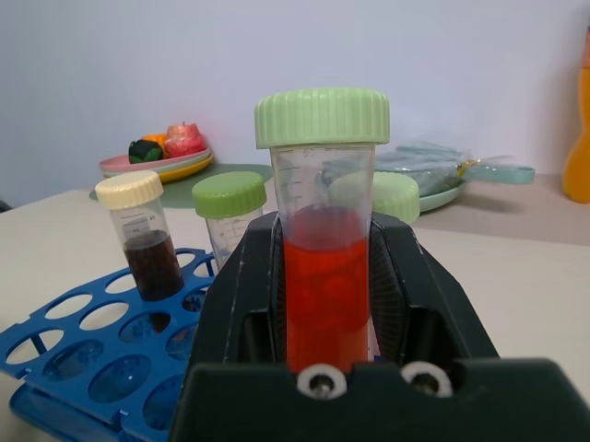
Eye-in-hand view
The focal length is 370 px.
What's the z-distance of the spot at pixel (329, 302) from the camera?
Roughly 3.6 in.
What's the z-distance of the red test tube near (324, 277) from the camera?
Roughly 3.5 in.
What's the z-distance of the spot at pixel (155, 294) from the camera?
Roughly 8.7 in.
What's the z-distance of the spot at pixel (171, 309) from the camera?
Roughly 8.3 in.
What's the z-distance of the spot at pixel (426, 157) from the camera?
Roughly 16.8 in.
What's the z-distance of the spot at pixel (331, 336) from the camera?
Roughly 3.7 in.
